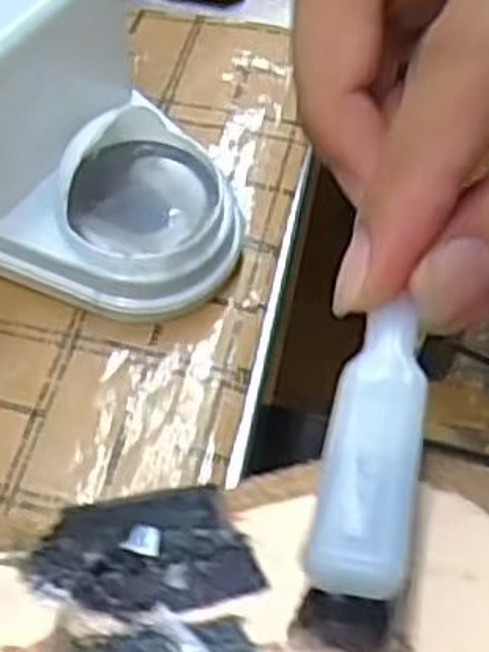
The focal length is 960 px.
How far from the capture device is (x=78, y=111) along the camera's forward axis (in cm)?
37.3

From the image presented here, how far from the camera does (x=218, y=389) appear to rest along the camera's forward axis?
14.30 inches

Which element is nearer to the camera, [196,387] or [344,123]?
[344,123]

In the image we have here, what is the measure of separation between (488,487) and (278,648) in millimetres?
47

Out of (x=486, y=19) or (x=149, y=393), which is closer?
(x=486, y=19)

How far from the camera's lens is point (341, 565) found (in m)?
0.125

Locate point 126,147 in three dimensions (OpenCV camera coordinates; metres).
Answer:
(-0.049, -0.074, 0.392)

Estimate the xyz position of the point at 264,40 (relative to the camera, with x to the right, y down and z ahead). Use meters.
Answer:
(0.010, -0.143, 0.471)

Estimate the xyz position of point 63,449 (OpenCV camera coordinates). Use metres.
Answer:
(-0.066, 0.044, 0.348)

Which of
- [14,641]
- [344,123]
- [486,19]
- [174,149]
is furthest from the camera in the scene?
[174,149]

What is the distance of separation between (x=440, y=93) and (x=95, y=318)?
246mm

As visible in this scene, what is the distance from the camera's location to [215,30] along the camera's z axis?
479 mm

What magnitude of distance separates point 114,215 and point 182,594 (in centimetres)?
25.6

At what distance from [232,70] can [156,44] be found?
43mm

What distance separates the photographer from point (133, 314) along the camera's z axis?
375 millimetres

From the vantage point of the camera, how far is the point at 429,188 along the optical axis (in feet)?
0.492

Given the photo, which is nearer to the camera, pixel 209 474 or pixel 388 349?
pixel 388 349

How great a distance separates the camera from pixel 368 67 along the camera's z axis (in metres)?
0.171

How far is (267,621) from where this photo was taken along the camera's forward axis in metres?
0.139

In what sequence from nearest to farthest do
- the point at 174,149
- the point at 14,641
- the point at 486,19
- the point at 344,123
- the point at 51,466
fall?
the point at 14,641
the point at 486,19
the point at 344,123
the point at 51,466
the point at 174,149

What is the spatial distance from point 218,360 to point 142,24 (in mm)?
206

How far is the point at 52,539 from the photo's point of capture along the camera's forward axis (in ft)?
0.475
